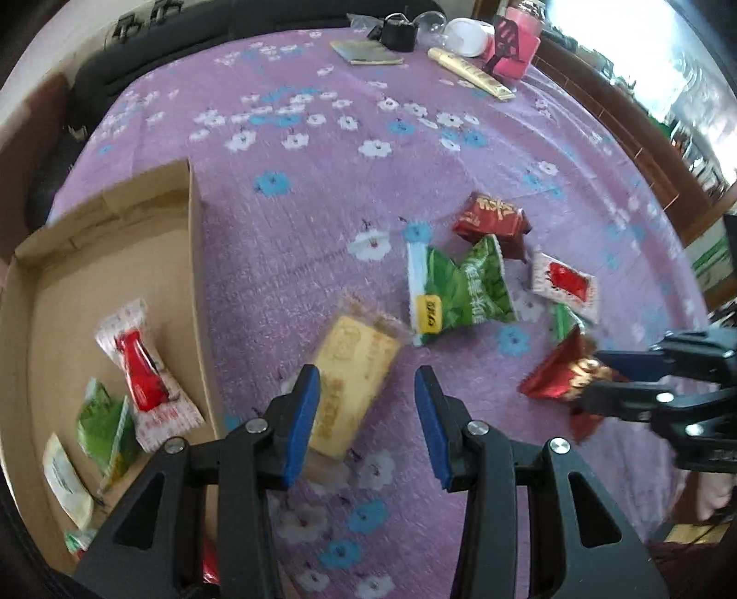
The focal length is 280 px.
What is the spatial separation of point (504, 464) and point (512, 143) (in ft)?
0.98

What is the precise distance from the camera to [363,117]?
0.714 feet

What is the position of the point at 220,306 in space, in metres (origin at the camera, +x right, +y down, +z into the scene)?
(-0.081, 0.002, 0.144)

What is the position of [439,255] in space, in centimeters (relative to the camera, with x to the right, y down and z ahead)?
(3.6, -2.4, 13.6)

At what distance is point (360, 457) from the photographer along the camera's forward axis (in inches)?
4.81

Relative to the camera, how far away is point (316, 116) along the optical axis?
0.21 metres

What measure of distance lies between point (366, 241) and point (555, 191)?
203 mm

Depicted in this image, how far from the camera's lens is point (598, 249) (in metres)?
0.20

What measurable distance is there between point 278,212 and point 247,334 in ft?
0.27

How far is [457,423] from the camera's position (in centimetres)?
8.1

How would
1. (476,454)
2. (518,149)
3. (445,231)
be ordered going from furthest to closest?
(518,149)
(445,231)
(476,454)

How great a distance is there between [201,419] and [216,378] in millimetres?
23

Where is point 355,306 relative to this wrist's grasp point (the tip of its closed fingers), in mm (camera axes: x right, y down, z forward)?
(-5, -33, 21)

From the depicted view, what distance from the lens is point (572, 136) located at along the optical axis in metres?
0.27

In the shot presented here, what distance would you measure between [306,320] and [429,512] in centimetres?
12.1

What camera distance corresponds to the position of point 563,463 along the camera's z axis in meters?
0.06

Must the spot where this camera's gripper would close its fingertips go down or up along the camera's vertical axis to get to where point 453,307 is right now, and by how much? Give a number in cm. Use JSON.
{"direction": "up", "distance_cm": 3.3}

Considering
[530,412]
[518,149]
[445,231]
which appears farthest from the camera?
[518,149]

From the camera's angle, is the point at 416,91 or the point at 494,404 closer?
the point at 494,404

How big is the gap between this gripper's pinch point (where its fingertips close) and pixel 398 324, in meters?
0.04

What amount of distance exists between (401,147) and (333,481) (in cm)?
23.4

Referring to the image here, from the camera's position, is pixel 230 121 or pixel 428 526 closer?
pixel 428 526

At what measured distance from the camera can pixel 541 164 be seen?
23.0 cm

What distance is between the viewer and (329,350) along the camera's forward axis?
131 mm

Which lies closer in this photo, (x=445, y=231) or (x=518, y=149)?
(x=445, y=231)

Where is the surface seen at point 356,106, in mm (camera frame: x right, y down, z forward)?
(-9, -189, 225)

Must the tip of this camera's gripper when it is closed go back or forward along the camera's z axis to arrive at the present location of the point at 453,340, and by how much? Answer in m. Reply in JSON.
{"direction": "forward", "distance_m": 0.020}
